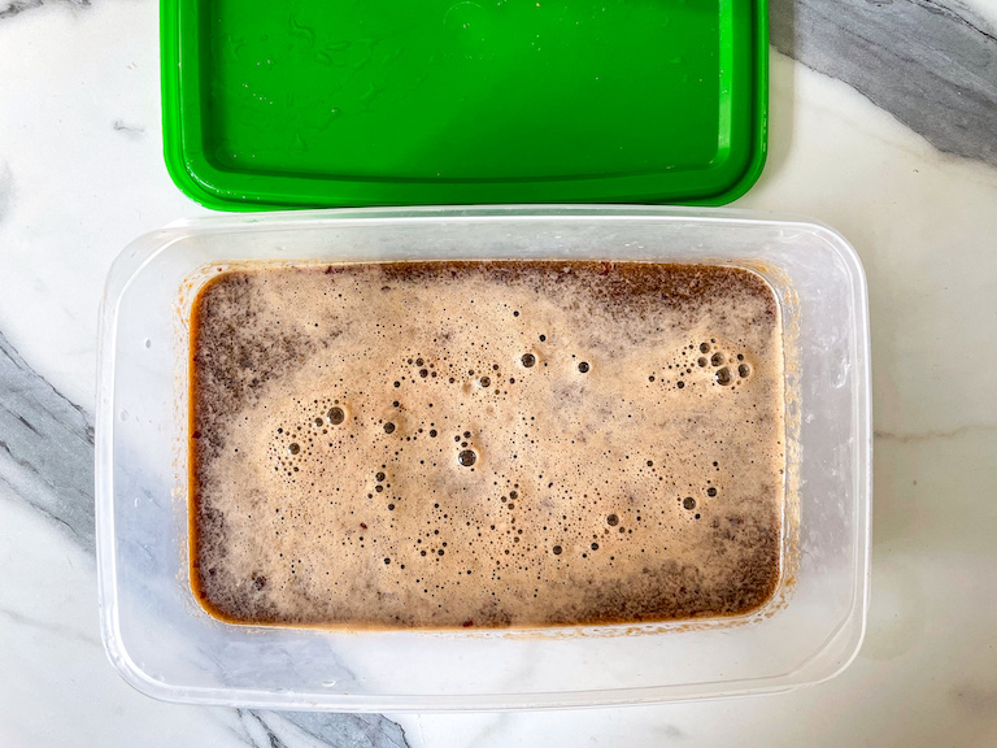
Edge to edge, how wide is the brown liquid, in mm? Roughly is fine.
116 millimetres
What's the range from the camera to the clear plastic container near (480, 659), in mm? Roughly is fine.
292 millimetres
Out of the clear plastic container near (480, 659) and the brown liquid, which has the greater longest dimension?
The clear plastic container
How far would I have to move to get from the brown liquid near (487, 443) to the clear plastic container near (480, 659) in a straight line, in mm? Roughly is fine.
69 millimetres
